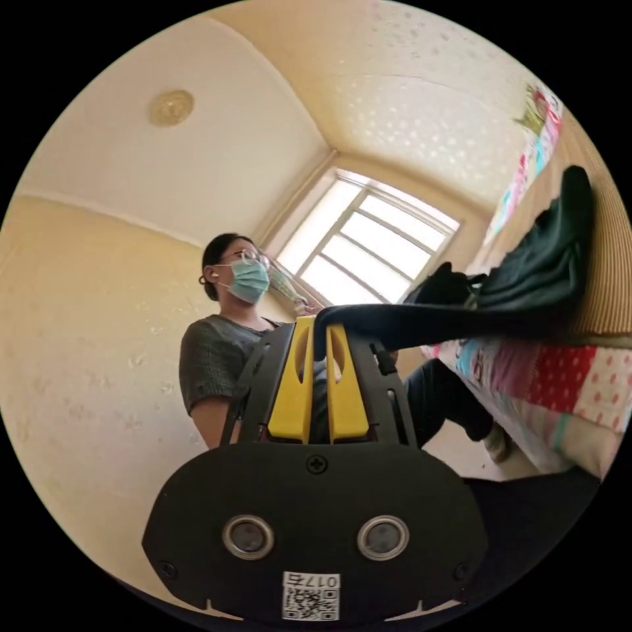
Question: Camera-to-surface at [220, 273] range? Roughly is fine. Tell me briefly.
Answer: The depth is 43 centimeters.

